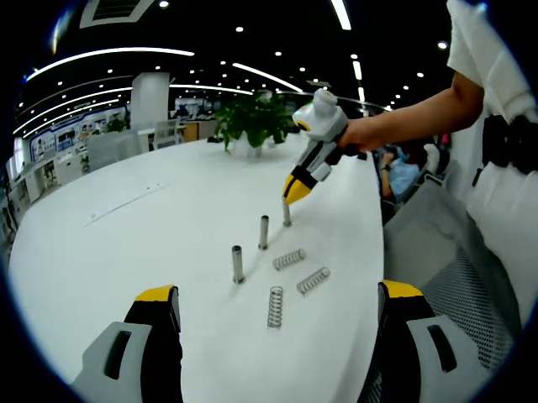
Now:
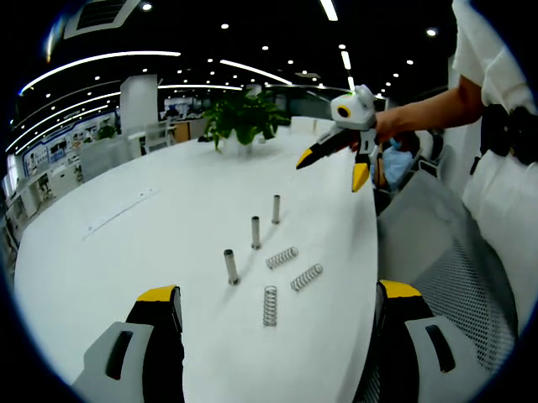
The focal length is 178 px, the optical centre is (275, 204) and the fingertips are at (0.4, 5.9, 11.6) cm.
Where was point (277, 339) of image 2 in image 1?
[281, 341]
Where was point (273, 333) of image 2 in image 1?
[277, 335]
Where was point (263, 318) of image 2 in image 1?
[267, 319]
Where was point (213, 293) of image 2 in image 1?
[217, 290]
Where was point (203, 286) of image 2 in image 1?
[207, 283]
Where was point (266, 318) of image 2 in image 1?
[271, 319]
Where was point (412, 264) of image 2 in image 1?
[417, 272]
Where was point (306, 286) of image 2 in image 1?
[312, 289]
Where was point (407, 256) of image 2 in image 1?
[412, 264]
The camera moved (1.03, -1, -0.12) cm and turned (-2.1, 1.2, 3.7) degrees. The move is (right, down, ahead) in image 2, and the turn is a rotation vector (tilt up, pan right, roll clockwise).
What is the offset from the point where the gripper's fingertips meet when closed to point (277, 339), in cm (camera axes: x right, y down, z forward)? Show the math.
Same point in image 1: (281, 341)
Lens distortion: too large to triangulate
Depth ≈ 16.0 cm
Right of the camera ≈ 0.3 cm
Down from the camera ≈ 15.4 cm
Offset = (right, down, depth) - fingertips = (0.3, 15.4, 16.0) - (0.4, 5.9, 11.6) = (-0.1, 9.5, 4.4) cm
Is that point where the fingertips would close? no
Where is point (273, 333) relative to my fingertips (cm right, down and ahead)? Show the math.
Same point in image 1: (277, 335)
Lens distortion: too large to triangulate
Depth ≈ 16.7 cm
Right of the camera ≈ -0.2 cm
Down from the camera ≈ 15.0 cm
Offset = (right, down, depth) - fingertips = (-0.2, 15.0, 16.7) - (0.4, 5.9, 11.6) = (-0.6, 9.1, 5.1) cm
Is that point where the fingertips would close? no
